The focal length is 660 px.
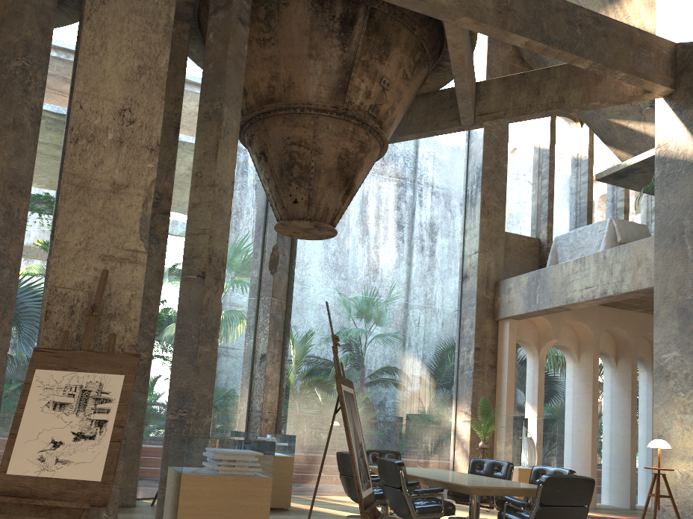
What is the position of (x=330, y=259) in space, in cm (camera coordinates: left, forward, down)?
(128, 5264, 2)

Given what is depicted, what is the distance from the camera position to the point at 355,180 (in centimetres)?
855

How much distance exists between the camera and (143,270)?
476 centimetres

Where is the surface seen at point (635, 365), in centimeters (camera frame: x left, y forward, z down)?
(-567, 1277, 209)

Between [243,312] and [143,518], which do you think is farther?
[243,312]

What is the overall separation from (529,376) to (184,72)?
43407 mm

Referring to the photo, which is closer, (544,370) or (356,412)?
(356,412)

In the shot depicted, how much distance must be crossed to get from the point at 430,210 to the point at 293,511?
50.6 meters

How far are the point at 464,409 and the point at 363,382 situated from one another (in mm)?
35895

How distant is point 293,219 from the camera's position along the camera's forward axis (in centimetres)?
832

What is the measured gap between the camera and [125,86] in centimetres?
499

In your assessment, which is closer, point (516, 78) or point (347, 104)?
point (347, 104)

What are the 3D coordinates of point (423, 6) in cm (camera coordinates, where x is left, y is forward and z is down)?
(-83, 741, -269)

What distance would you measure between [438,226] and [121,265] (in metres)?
53.6

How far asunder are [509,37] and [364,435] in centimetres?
4074

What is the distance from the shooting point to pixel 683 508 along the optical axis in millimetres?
7258

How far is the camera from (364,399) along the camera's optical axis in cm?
4851

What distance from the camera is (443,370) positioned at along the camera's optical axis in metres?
52.5

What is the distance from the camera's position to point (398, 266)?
5492cm

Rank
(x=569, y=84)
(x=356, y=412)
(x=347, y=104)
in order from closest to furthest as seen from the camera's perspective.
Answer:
(x=356, y=412) < (x=347, y=104) < (x=569, y=84)

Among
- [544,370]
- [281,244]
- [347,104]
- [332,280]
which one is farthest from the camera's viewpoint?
[332,280]

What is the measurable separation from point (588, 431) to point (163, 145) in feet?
29.7

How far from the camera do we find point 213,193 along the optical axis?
6.58m
